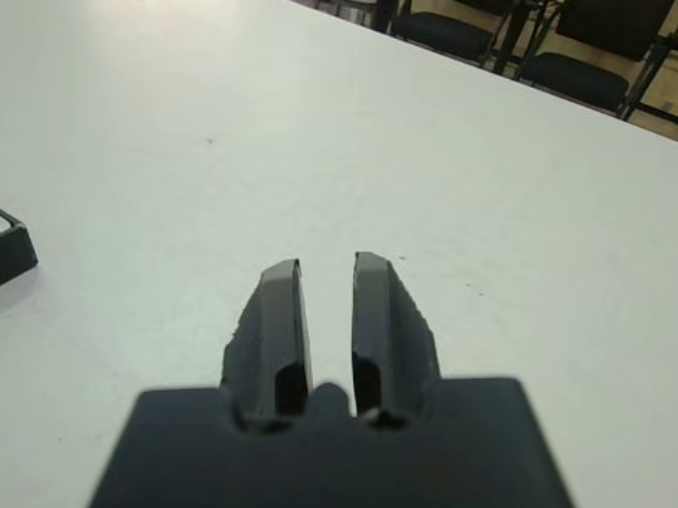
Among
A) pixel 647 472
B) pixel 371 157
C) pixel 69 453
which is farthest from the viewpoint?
pixel 371 157

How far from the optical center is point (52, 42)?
15.17 inches

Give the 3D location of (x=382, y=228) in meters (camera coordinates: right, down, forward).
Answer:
(0.026, -0.015, 0.262)

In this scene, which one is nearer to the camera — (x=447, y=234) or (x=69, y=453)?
(x=69, y=453)

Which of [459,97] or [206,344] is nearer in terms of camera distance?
[206,344]

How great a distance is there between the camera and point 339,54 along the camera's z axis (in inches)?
19.84

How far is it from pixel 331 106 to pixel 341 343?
259 mm

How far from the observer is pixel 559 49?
2.33 meters

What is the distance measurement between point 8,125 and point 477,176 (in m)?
0.31

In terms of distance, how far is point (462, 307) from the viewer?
0.22 m

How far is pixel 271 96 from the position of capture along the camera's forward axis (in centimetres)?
38.1

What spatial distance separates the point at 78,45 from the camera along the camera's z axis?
1.281 feet

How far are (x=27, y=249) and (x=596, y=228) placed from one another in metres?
0.34

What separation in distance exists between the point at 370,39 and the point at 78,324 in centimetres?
51.7

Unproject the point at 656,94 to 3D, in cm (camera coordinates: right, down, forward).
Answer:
(155.0, -77.7, 220.3)

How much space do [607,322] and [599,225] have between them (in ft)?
0.35

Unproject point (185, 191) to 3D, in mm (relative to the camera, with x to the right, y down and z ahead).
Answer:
(-87, -35, 254)

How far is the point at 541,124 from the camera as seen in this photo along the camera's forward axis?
1.488 feet

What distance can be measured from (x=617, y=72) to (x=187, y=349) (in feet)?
8.71

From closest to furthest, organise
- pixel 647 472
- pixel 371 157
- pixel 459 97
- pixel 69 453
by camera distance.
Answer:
1. pixel 69 453
2. pixel 647 472
3. pixel 371 157
4. pixel 459 97

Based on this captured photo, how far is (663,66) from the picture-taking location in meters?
2.14

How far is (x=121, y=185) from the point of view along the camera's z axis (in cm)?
24.7

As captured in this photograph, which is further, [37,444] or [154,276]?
[154,276]
